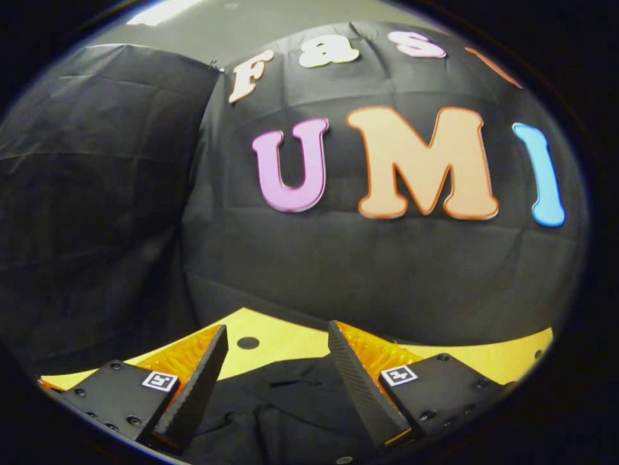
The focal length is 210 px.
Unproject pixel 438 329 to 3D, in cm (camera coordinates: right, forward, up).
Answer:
(32.1, 38.7, -24.2)

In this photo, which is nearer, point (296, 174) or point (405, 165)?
point (405, 165)

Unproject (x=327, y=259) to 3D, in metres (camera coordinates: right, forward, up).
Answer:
(0.048, 0.536, -0.075)

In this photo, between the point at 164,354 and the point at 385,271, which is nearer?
the point at 164,354

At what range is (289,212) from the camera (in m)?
0.587

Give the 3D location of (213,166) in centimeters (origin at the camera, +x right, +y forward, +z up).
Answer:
(-37.6, 76.7, 31.4)

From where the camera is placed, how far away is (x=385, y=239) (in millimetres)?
460

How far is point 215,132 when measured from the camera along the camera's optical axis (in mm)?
769

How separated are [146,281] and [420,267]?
94.0cm

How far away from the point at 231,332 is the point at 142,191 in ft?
2.231

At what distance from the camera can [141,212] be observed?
2.071 feet

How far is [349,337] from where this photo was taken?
0.388ft

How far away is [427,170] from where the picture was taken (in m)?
0.396

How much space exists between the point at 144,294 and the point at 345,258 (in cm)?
78.5

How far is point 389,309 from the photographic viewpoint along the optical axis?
456 mm

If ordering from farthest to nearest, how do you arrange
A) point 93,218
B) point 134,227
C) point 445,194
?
point 134,227 > point 93,218 > point 445,194

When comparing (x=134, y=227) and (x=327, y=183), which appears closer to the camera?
(x=327, y=183)

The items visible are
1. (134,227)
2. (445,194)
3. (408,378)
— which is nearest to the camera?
(408,378)

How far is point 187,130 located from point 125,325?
1.011m

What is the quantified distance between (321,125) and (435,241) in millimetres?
427

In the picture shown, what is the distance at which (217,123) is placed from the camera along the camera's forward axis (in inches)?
30.18

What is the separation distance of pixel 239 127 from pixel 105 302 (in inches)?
36.00

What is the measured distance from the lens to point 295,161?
570mm
